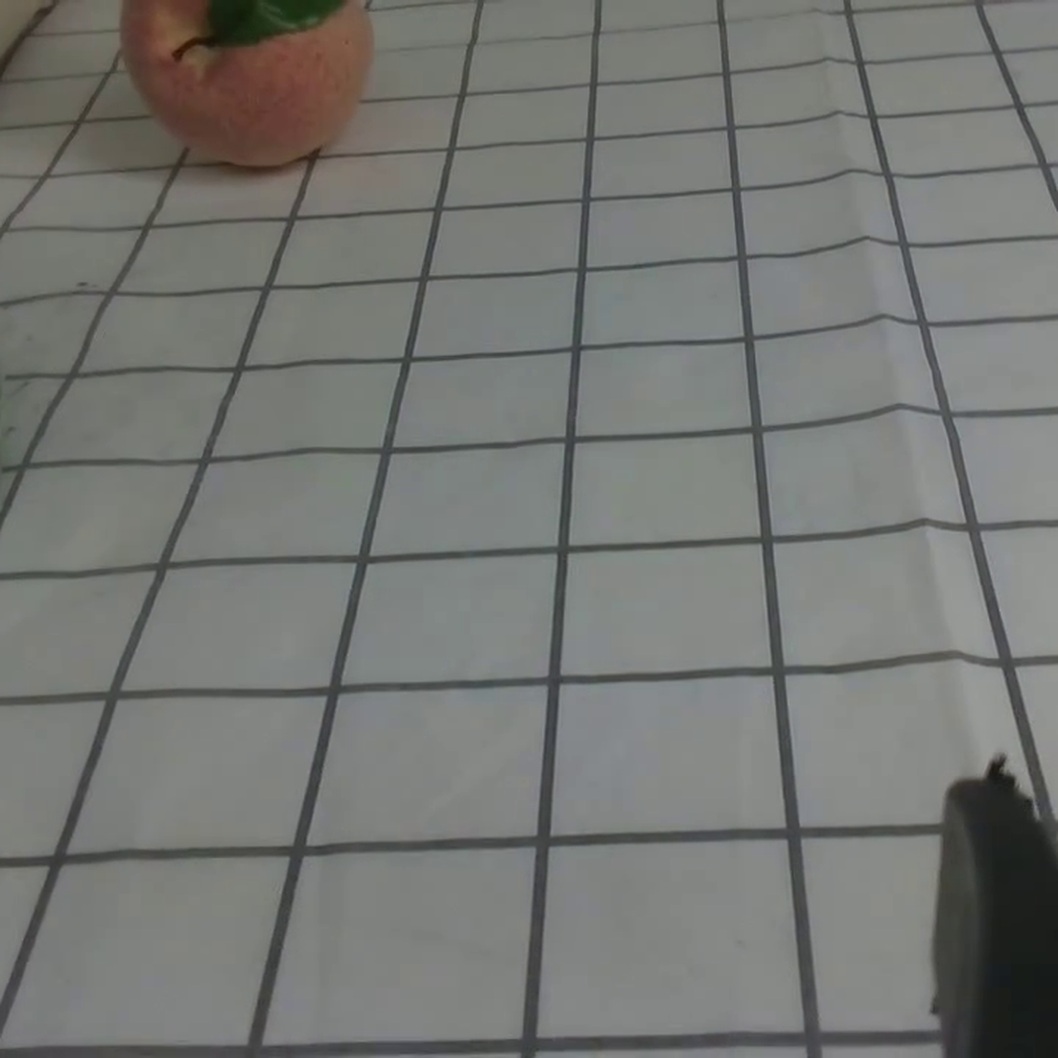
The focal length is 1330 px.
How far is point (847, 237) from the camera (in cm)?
39.2
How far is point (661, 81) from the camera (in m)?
0.475
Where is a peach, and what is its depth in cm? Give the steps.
Location: (257, 100)
Endpoints: (134, 83), (363, 83)
Apparent span = 363 - 134 = 229 px
True span ≈ 7.1 cm
Depth = focal length × true span / apparent span = 1330 × 7.1 / 229 = 41.2 cm
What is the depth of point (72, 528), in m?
0.333
